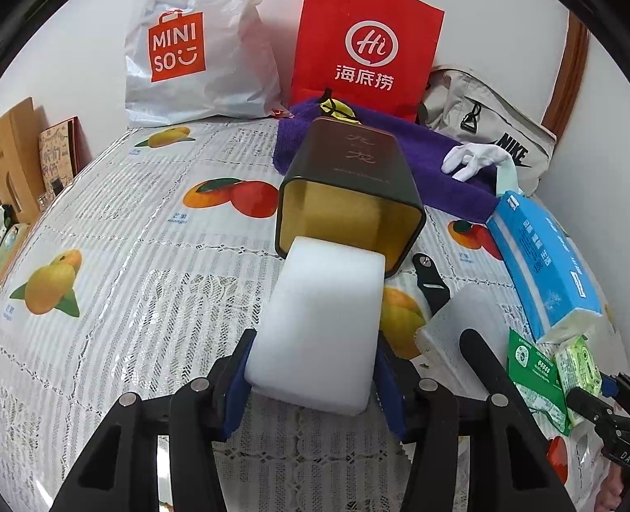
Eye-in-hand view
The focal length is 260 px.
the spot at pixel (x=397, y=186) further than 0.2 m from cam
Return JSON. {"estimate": false}
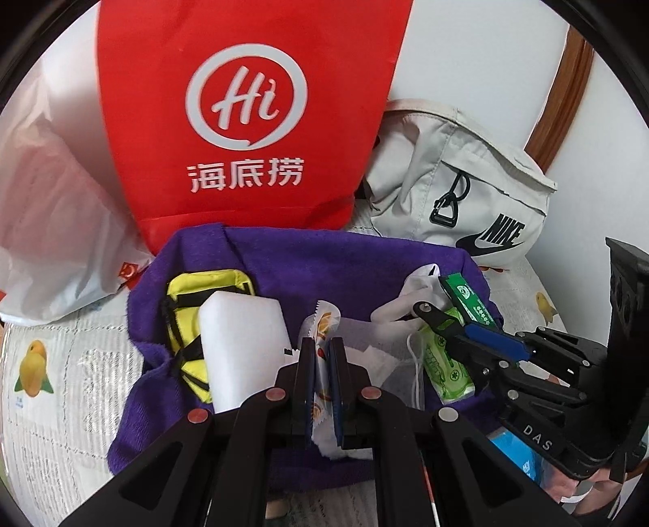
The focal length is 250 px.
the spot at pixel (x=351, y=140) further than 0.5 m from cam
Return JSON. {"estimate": false}
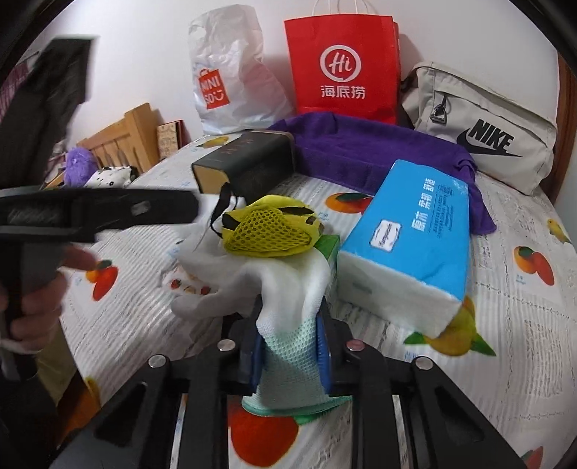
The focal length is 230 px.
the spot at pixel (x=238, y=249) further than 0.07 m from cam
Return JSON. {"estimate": true}
